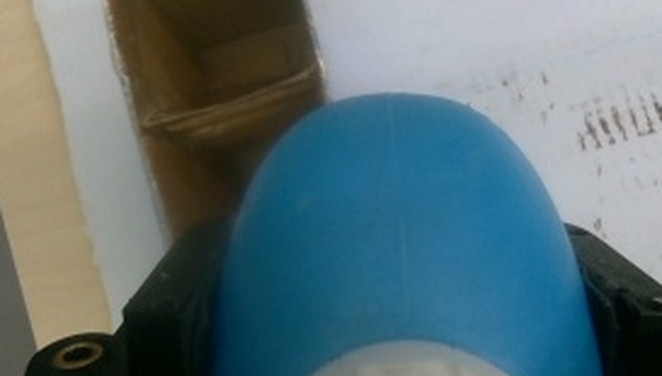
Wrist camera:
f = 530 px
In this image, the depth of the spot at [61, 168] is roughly forty-six centimetres.
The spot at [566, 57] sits forty-three centimetres from the camera.
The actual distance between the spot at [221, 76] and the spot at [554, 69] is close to twenty-seven centimetres.
